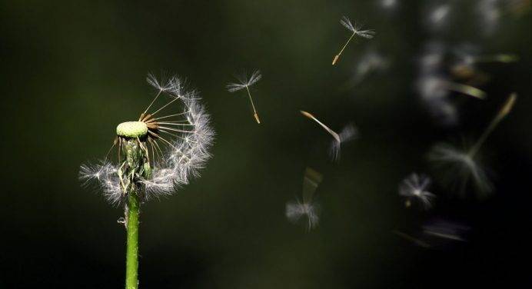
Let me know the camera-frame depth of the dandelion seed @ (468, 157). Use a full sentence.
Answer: The dandelion seed @ (468, 157) has a depth from the camera of 6.2 in.
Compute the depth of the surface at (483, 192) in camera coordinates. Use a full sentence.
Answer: The range from the camera to the surface at (483, 192) is 6.6 in.
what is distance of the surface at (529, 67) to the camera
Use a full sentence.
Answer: The camera sees the surface at (529, 67) at a depth of 6.6 in.
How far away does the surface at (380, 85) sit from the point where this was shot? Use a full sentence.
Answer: The surface at (380, 85) lies at roughly 6.6 in from the camera.
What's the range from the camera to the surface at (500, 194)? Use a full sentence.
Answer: Seen from the camera, the surface at (500, 194) lies at a depth of 6.6 in.
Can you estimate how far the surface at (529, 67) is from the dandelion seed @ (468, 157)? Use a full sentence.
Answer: Taking depth into account, the dandelion seed @ (468, 157) and the surface at (529, 67) are 0.8 in apart.
